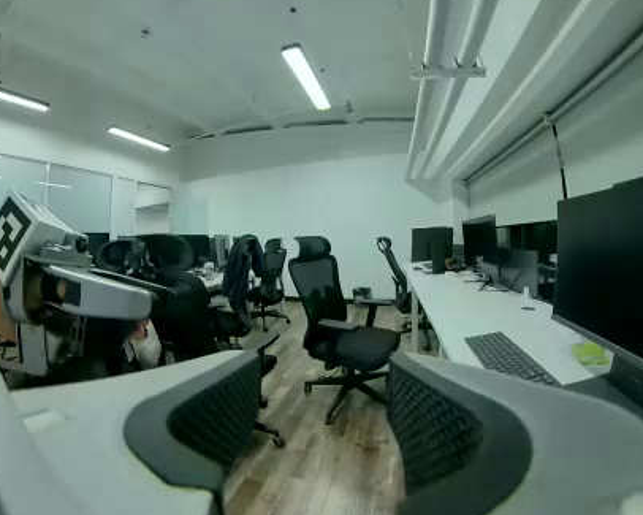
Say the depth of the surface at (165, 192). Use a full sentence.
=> The depth at the surface at (165, 192) is 15 feet.
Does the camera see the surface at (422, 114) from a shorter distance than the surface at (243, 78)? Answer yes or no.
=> Yes.
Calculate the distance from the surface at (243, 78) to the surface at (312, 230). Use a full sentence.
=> The surface at (243, 78) and the surface at (312, 230) are 8 feet apart.
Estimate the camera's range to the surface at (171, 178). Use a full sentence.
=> Measured from the camera, the surface at (171, 178) is 15 feet away.
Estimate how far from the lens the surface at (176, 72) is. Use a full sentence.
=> In this image, the depth of the surface at (176, 72) is roughly 8 feet.
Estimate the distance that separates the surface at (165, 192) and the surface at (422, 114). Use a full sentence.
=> The Euclidean distance from the surface at (165, 192) to the surface at (422, 114) measures 17 feet.
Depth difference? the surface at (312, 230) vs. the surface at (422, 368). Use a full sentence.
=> The depth of the surface at (312, 230) exceeds that of the surface at (422, 368) by 13 feet.
